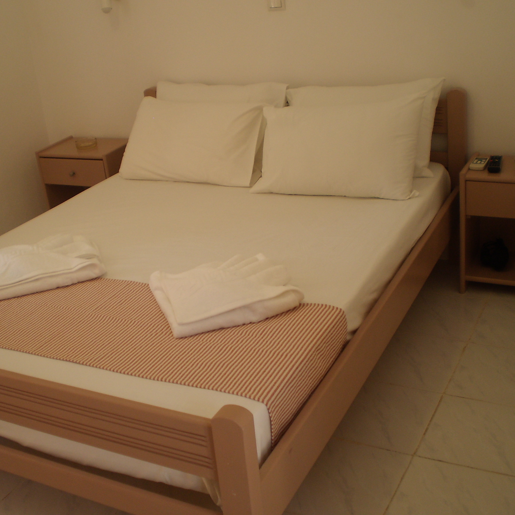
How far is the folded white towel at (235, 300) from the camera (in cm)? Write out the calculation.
Edges: (159, 305), (289, 278)
True size ≈ 40.0 cm
Apparent size = √((289 − 159)² + (305 − 278)²) = 133 px
Focal length ≈ 750 px
Distance from the camera = focal length × true size ÷ apparent size = 750 × 40.0 ÷ 133 = 225.6 cm
